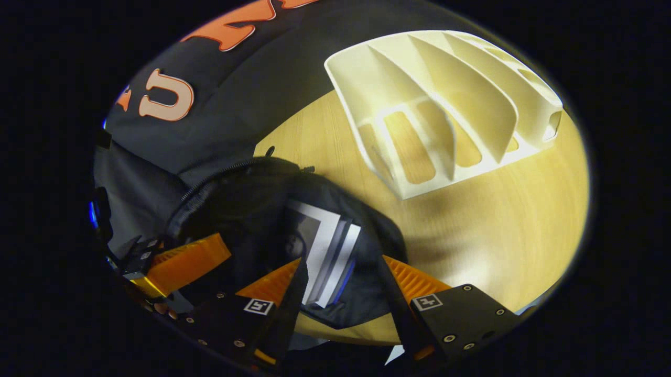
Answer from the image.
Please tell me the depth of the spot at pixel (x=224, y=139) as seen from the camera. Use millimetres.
Maybe 585mm.
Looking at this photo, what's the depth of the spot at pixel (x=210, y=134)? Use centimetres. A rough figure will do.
I'd estimate 52cm.
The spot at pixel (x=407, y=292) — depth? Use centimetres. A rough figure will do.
7cm or so.
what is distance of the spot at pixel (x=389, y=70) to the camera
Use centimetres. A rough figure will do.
Somewhere near 19cm.
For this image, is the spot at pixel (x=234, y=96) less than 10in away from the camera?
No.
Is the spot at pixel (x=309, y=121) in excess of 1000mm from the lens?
No.
